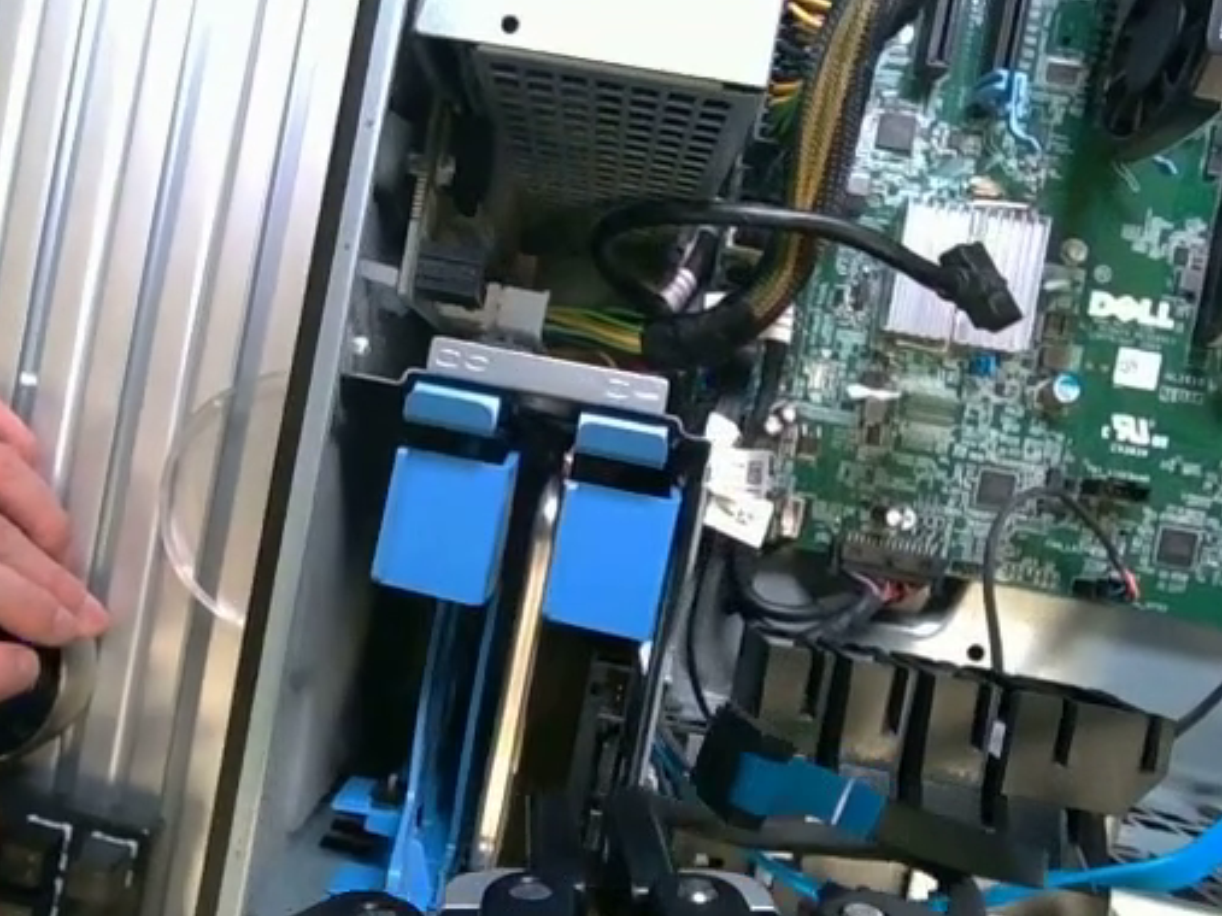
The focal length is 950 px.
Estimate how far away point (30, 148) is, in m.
0.352
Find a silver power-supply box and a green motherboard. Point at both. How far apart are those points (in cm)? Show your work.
Silver power-supply box: pixel (611, 1), depth ≈ 16.5 cm
Green motherboard: pixel (1131, 406), depth ≈ 30.1 cm
Offset in the image plane ≈ 19.1 cm
Depth offset = 30.1 - 16.5 = 13.6 cm
Straight-line distance = √(offset in the image plane² + depth offset²) = √(19.1² + 13.6²) = 23.4 cm
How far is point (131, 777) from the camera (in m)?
0.349
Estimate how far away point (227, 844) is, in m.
0.166
